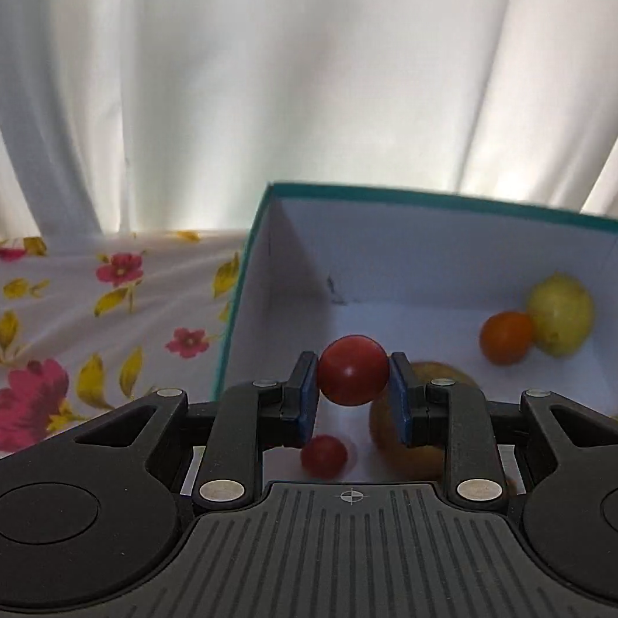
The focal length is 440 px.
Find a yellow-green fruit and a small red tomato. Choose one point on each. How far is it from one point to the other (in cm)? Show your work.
Yellow-green fruit: at (561, 309), depth ≈ 30.1 cm
Small red tomato: at (353, 364), depth ≈ 13.5 cm
Gap in the image plane ≈ 15.9 cm
Depth gap = 30.1 - 13.5 = 16.6 cm
Straight-line distance = sqrt(gap in the image plane^2 + depth gap^2) = sqrt(15.9^2 + 16.6^2) = 23.0 cm
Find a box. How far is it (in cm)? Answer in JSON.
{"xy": [412, 271], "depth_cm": 33.3}
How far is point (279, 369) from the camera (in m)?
0.297
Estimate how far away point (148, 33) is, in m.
0.256
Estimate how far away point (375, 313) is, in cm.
34.9
